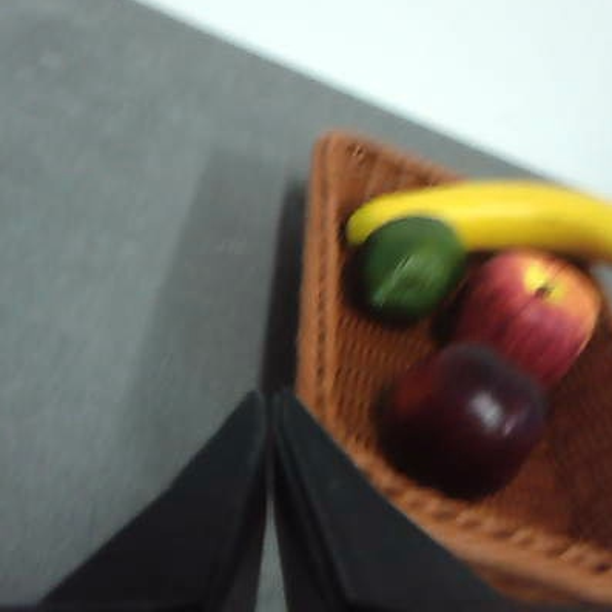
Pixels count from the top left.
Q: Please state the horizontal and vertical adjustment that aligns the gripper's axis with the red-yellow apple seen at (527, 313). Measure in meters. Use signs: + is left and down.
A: [-0.128, 0.085]
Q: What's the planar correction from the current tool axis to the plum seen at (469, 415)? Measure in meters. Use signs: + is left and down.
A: [-0.080, 0.095]
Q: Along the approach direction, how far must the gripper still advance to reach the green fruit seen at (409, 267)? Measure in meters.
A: 0.241
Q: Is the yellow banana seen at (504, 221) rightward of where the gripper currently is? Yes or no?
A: Yes
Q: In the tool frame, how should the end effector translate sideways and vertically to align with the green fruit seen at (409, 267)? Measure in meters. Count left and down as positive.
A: [-0.073, 0.072]
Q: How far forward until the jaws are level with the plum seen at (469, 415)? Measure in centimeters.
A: 13.8
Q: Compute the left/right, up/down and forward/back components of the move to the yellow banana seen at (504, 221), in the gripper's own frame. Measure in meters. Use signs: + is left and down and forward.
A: [-0.143, 0.068, 0.305]
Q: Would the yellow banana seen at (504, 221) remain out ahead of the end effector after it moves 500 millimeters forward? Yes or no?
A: No
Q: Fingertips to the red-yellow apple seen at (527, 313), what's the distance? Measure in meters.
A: 0.262
